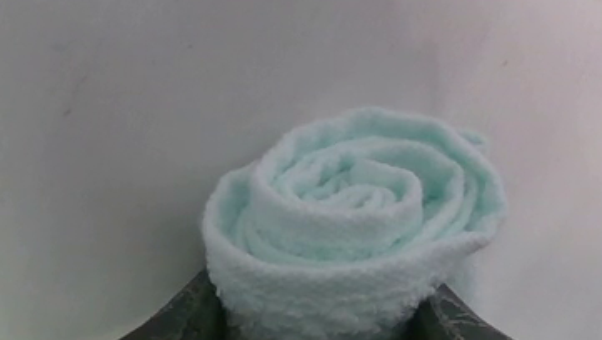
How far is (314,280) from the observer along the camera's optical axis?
0.12 meters

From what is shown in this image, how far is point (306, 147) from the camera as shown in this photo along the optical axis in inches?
5.53

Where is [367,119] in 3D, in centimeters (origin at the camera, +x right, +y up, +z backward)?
(1.4, 1.0, -14.7)

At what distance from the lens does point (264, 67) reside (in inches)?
5.12

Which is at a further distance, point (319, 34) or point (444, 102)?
point (444, 102)

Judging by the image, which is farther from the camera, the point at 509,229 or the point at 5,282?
the point at 509,229

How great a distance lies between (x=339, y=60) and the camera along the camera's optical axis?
0.461 ft

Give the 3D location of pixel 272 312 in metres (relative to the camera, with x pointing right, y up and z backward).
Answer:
(-0.005, -0.024, -0.120)

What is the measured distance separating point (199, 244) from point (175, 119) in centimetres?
3.0

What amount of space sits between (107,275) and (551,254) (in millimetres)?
171

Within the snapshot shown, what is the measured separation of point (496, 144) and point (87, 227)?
0.368 feet

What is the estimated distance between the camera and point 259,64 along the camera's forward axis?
0.424 ft

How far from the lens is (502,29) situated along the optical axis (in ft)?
0.55

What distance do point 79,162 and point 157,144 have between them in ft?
0.04

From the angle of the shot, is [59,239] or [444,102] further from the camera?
[444,102]

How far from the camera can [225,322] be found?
124mm

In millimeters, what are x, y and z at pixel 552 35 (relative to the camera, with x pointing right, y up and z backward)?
(64, 34, -180)

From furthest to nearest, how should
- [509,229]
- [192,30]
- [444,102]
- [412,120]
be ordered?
[509,229]
[444,102]
[412,120]
[192,30]

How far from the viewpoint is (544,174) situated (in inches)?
8.51

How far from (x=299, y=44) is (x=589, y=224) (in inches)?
6.60

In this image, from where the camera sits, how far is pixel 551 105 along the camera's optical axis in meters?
0.20

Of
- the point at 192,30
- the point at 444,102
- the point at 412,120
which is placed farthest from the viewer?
the point at 444,102
